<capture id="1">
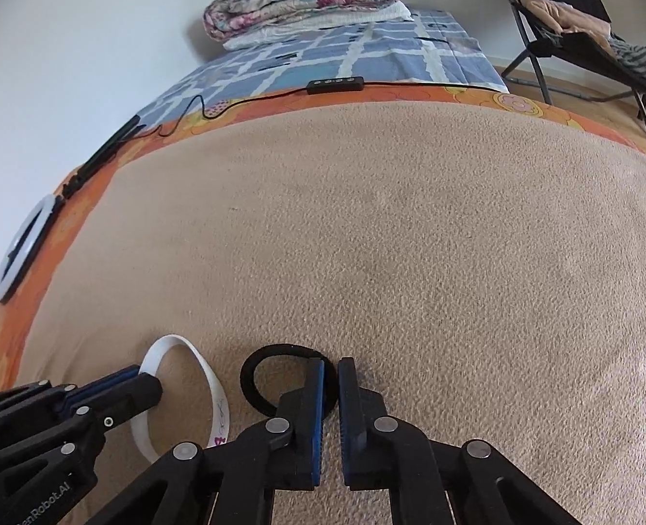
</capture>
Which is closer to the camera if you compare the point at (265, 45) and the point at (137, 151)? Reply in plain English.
Depth-wise, of the point at (265, 45) and the point at (137, 151), the nearer is the point at (137, 151).
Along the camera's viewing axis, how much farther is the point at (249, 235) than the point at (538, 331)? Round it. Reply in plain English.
In this image, the point at (249, 235) is behind the point at (538, 331) by roughly 7 cm.
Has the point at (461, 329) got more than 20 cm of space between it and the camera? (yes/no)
No.
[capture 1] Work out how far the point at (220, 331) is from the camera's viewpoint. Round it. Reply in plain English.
The z-distance from the camera to the point at (220, 331) is 15 cm.
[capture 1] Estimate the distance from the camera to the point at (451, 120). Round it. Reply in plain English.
Looking through the camera, the point at (451, 120) is about 20 cm away.
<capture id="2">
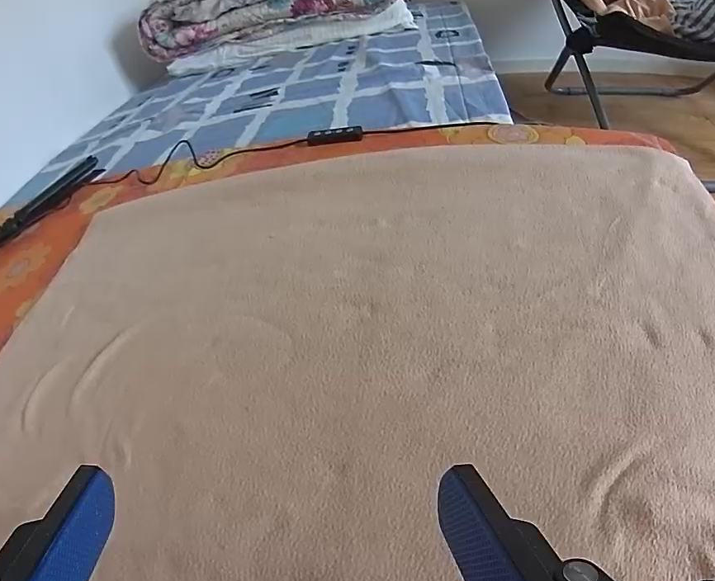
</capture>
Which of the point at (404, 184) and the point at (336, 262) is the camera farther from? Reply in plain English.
In terms of distance to the camera, between the point at (404, 184) and the point at (336, 262) the larger belongs to the point at (404, 184).
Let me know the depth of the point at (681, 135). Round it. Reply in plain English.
From the lens, the point at (681, 135) is about 116 cm away.
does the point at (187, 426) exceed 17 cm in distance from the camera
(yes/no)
Yes.
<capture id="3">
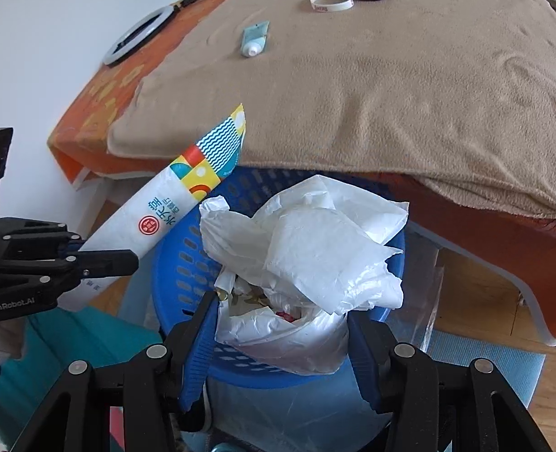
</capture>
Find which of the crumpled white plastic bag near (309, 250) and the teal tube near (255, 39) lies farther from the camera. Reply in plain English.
As for the crumpled white plastic bag near (309, 250) and the teal tube near (255, 39), the farther away is the teal tube.
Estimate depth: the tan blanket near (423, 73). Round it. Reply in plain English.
The camera is separated from the tan blanket near (423, 73) by 19 cm.
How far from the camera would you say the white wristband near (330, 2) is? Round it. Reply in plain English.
Seen from the camera, the white wristband near (330, 2) lies at a depth of 30 cm.
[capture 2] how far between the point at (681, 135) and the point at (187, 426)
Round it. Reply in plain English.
The point at (681, 135) and the point at (187, 426) are 144 cm apart.
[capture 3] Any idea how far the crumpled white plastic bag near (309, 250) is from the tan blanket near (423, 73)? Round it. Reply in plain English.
The real-world distance between the crumpled white plastic bag near (309, 250) and the tan blanket near (423, 73) is approximately 21 cm.
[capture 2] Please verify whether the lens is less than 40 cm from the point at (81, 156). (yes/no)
No.
